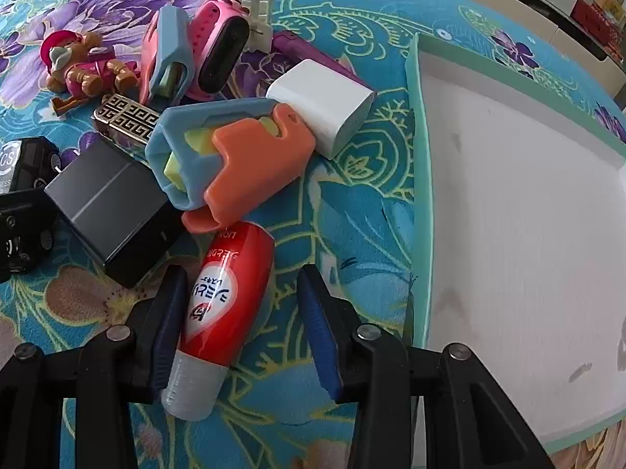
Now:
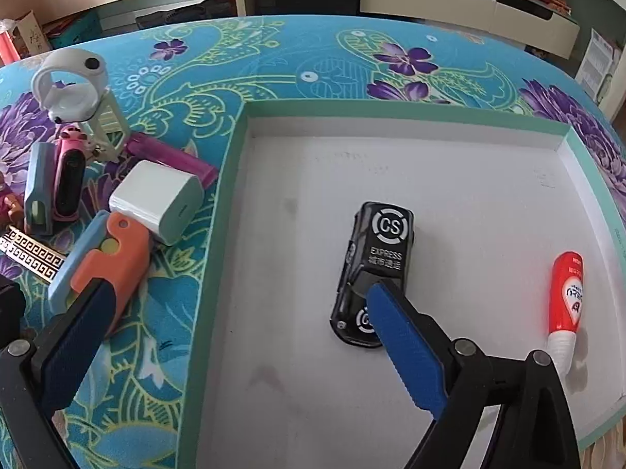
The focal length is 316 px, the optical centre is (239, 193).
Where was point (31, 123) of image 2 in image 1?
[127, 4]
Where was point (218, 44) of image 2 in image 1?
out of view
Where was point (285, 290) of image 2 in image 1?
[462, 217]
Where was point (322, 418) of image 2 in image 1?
[490, 350]
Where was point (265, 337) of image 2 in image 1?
[450, 260]
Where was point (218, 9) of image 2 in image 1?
out of view
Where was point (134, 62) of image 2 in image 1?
out of view
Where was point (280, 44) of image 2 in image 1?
out of view
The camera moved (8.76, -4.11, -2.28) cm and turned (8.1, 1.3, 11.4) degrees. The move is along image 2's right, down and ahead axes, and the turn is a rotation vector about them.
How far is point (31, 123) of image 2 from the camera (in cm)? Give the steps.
Match in image 1: (127, 4)
Lens distortion: too large to triangulate
Depth ≈ 28.8 cm
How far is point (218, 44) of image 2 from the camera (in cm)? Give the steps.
Match in image 1: out of view, so can't triangulate
Depth ≈ 30.7 cm
